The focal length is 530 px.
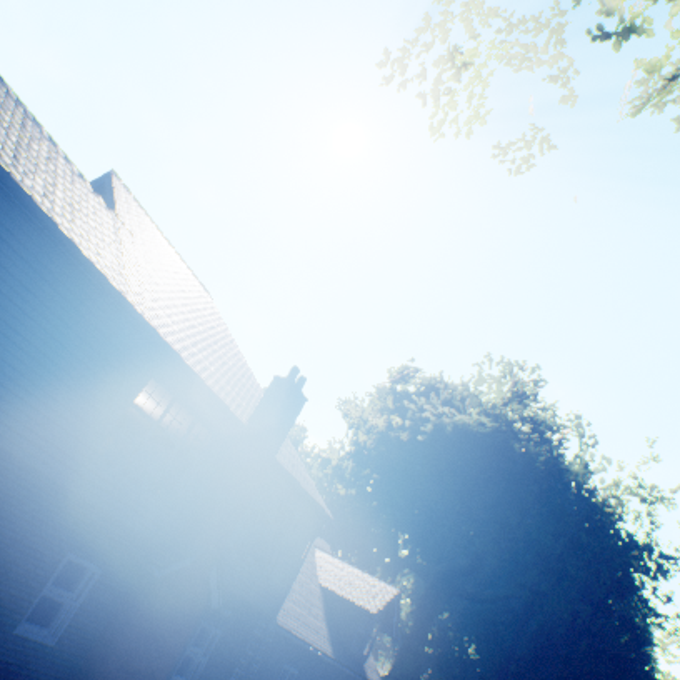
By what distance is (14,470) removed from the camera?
873cm

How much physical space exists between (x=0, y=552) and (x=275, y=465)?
7094 millimetres

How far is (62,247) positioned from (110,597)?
295 inches

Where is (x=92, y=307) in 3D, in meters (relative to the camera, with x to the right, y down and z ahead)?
(-4.73, -0.61, 9.55)

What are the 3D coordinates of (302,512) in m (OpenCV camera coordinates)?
(-1.26, 5.34, 16.56)

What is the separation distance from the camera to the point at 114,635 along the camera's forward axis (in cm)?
1069

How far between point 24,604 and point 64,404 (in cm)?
381

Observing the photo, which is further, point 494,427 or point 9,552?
point 494,427

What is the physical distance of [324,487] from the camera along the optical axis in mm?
59956

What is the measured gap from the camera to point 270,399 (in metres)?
14.0

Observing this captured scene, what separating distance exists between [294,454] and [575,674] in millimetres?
45025

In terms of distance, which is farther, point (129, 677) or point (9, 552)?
point (129, 677)

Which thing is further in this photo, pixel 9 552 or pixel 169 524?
pixel 169 524

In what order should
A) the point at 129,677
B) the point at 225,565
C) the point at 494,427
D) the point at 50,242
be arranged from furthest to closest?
the point at 494,427, the point at 225,565, the point at 129,677, the point at 50,242

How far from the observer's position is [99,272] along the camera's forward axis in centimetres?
911

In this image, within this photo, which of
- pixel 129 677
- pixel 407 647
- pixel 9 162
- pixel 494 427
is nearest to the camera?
pixel 9 162

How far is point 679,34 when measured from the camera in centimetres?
358

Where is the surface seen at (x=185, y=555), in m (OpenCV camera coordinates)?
(-3.47, 4.80, 11.52)

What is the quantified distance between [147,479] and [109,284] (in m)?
14.0

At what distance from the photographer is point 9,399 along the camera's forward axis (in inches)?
334

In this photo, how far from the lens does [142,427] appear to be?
2015 centimetres

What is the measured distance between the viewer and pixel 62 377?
925 cm

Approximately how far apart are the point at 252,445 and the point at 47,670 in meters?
6.23
